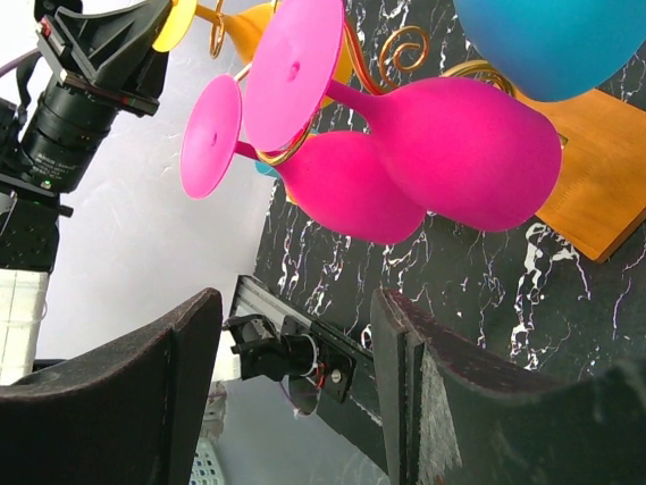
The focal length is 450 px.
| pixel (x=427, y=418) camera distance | 8.0cm |
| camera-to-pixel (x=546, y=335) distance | 42.6cm |
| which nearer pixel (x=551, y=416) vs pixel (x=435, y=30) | pixel (x=551, y=416) |
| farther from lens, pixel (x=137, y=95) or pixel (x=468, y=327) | pixel (x=468, y=327) |
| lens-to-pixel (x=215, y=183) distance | 24.8cm |
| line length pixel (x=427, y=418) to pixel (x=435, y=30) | 63.1cm |
